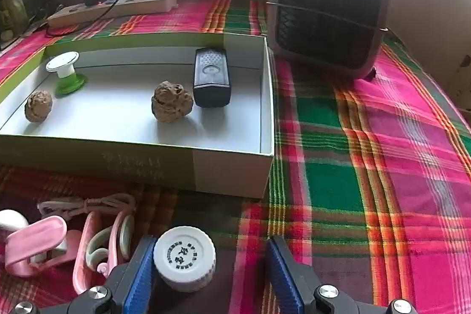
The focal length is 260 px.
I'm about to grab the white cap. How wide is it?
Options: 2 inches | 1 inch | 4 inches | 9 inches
1 inch
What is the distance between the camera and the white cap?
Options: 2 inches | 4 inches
4 inches
